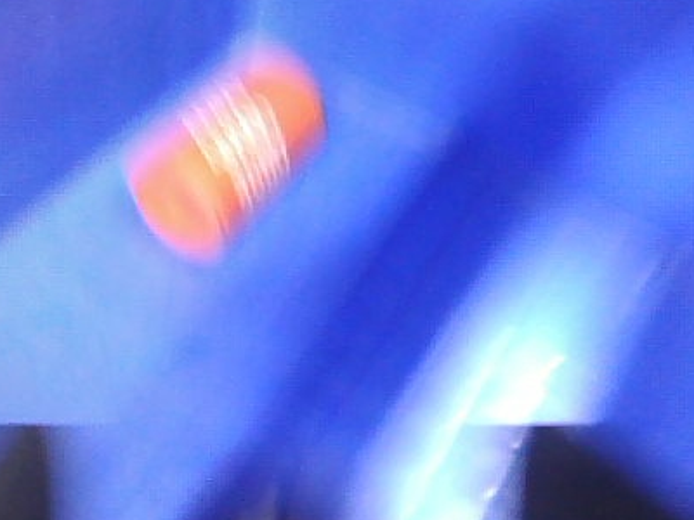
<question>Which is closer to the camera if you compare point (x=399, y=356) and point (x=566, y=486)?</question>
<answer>point (x=566, y=486)</answer>
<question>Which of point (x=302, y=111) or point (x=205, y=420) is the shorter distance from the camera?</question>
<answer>point (x=205, y=420)</answer>
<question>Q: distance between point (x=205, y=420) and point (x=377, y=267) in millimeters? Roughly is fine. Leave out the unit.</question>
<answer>102</answer>
